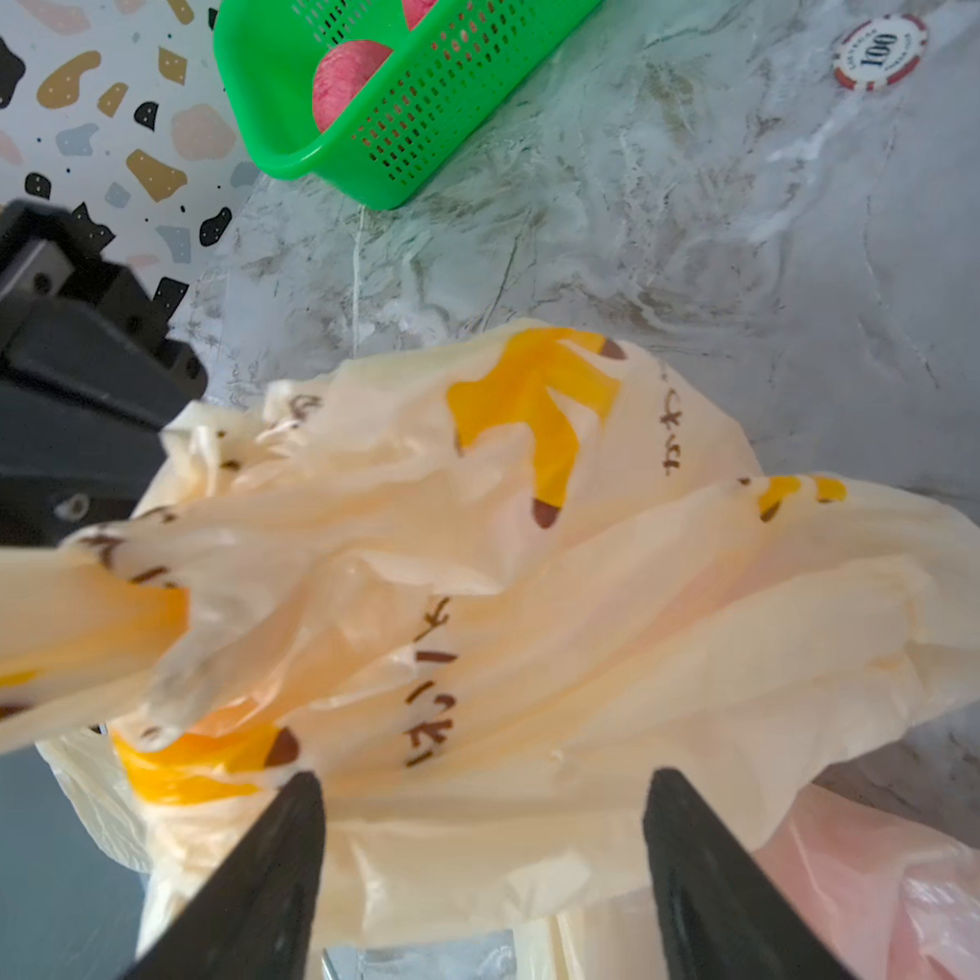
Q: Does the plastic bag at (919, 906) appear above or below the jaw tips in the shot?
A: Below.
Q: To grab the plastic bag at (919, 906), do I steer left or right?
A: Right.
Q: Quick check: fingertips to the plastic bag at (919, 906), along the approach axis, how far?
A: 1.1 inches.
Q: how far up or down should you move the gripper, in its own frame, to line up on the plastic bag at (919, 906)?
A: Down: 3.2 inches.
